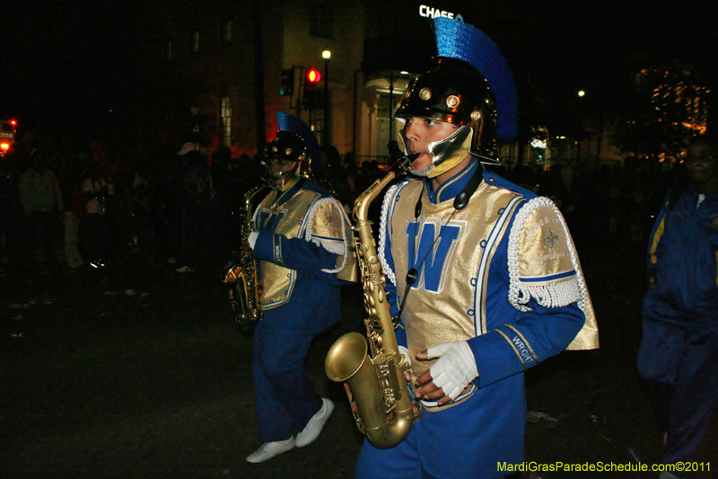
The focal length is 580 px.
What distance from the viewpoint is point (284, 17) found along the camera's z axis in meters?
23.1

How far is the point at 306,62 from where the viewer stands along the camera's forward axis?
78.4ft

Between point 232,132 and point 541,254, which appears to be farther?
point 232,132

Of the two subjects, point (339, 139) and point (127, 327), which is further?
point (339, 139)

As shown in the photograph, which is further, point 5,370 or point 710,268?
point 5,370

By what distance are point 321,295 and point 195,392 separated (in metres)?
2.09

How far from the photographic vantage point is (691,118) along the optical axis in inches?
508

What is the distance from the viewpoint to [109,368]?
5.88 meters

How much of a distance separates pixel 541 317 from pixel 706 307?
2.07m

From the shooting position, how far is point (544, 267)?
81.0 inches

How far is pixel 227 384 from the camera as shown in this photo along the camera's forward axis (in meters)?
5.55

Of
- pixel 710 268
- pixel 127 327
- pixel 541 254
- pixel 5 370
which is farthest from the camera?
pixel 127 327

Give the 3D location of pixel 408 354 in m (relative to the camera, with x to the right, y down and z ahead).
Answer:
(0.21, 0.48, 2.43)

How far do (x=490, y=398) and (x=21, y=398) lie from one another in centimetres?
458

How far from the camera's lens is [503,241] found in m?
2.16

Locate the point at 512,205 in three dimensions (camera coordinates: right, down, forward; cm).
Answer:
(58, -13, 219)

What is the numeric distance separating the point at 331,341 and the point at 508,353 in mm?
4918

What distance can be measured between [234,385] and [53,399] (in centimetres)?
157

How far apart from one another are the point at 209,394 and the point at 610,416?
354 centimetres

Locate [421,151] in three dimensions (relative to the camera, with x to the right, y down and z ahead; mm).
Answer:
(255, -359, 2375)

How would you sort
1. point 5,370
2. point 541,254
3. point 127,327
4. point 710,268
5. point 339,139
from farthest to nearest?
point 339,139
point 127,327
point 5,370
point 710,268
point 541,254

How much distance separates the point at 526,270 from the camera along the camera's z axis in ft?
6.83

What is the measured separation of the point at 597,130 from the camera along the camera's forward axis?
3027 cm
